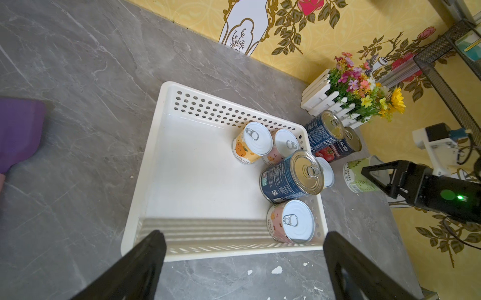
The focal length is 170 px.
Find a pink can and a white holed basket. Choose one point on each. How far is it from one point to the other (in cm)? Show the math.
Pink can: at (291, 223), depth ≈ 32.1 cm
White holed basket: at (199, 199), depth ≈ 32.2 cm
Difference across the image ≈ 18.1 cm
Depth difference = 32.2 - 32.1 = 0.1 cm
Straight-line distance = √(difference across the image² + depth difference²) = √(18.1² + 0.1²) = 18.1 cm
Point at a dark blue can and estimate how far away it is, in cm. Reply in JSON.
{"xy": [324, 128], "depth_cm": 42.7}
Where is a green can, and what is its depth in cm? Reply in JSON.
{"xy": [359, 184], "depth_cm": 39.8}
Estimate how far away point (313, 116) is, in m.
0.632
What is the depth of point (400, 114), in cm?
69.9
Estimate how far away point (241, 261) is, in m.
0.315
